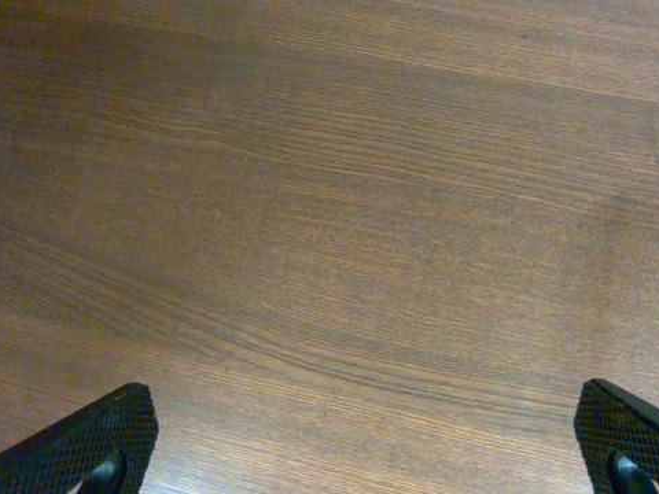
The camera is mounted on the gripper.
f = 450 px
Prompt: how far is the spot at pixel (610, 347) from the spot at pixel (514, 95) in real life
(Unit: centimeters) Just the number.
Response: 21.4

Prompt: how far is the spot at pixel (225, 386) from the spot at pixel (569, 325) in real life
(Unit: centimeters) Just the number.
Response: 26.7

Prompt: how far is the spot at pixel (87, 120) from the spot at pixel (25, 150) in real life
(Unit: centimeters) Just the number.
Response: 6.3

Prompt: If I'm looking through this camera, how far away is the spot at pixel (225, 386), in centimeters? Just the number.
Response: 35.7

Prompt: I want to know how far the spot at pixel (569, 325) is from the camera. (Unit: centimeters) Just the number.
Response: 31.8

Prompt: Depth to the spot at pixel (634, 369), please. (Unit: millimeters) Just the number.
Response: 305

